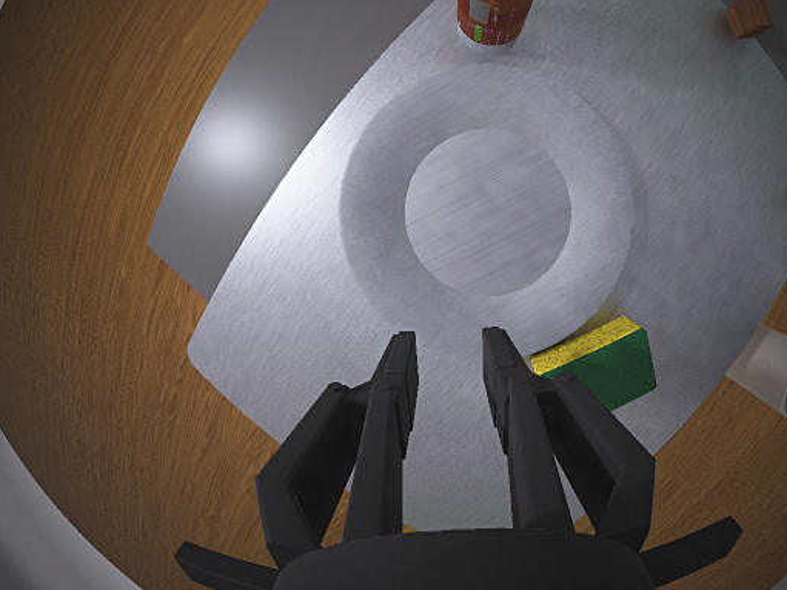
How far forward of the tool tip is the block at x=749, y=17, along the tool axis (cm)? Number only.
7.1
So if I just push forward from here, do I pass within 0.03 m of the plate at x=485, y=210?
nope
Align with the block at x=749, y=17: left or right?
right
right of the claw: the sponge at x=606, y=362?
yep
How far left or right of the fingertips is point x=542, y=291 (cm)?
7.0 to the right
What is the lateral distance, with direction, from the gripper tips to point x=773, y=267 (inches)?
13.0 to the right
